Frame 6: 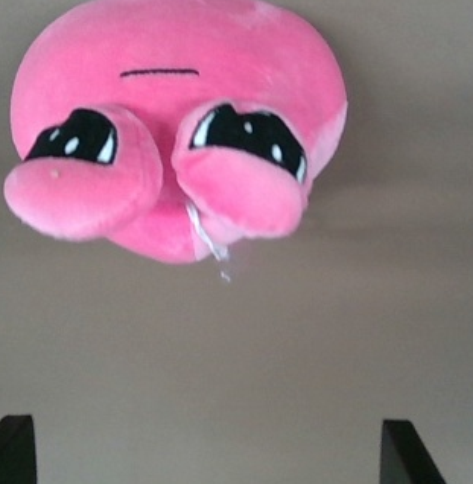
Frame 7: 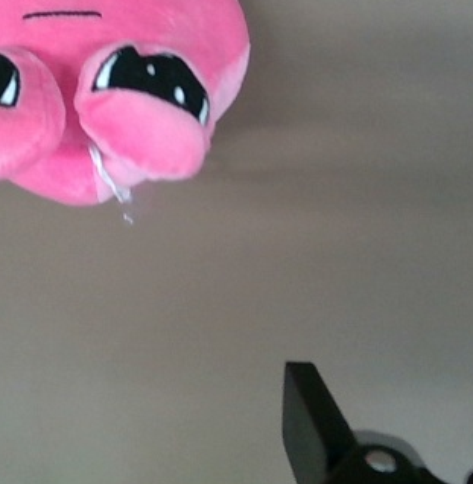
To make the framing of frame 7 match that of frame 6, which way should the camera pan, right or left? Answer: Left
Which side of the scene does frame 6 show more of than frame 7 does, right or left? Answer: Left
